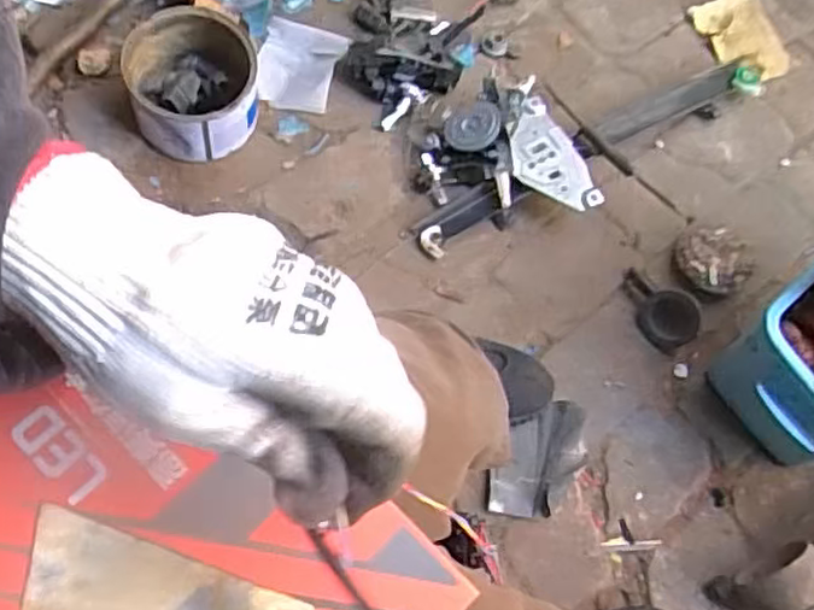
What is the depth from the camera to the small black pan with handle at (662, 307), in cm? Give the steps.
Edges: (622, 283), (702, 319)
True span across the line of sight ≈ 10.1 cm
Span in the image = √((702 - 622)² + (319 - 283)²) = 88 px
Focal length ≈ 800 px
Depth = focal length × true span / span in the image = 800 × 10.1 / 88 = 91.8 cm
